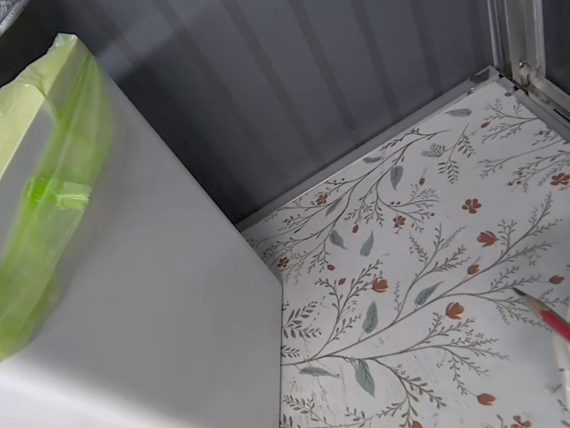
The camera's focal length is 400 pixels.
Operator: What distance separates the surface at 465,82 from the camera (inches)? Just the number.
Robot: 21.4
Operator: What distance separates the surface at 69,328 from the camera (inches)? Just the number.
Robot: 7.8
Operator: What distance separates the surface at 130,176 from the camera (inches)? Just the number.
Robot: 10.9
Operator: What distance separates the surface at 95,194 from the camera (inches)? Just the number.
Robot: 9.5
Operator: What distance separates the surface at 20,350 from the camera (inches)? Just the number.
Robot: 6.8
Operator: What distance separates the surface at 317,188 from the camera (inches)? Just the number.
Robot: 21.5
